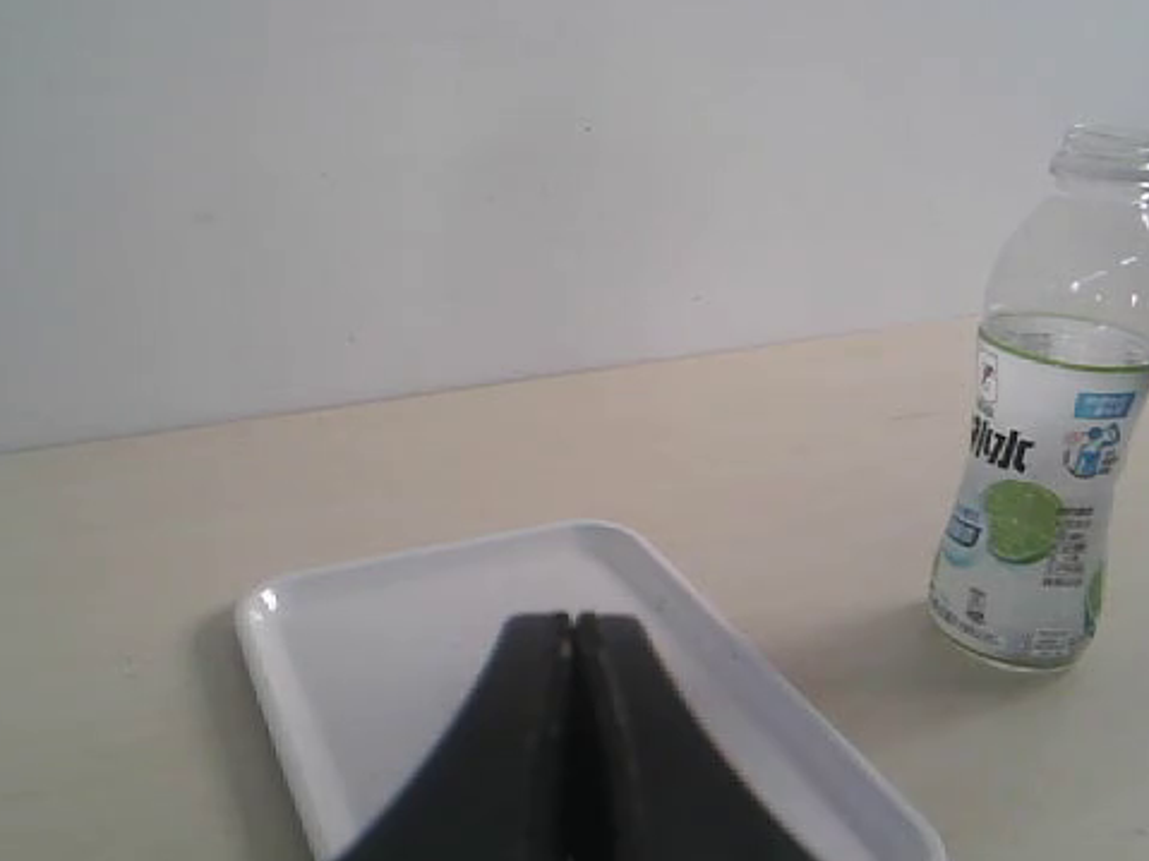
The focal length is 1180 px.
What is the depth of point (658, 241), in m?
0.775
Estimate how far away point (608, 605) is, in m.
0.530
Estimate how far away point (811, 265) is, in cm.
84.3
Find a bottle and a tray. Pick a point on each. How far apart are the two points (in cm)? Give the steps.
Bottle: pixel (1056, 454), depth ≈ 46.9 cm
Tray: pixel (816, 761), depth ≈ 43.7 cm
Difference in the image plane ≈ 15.1 cm
Depth difference = 46.9 - 43.7 = 3.2 cm
Straight-line distance = √(difference in the image plane² + depth difference²) = √(15.1² + 3.2²) = 15.4 cm
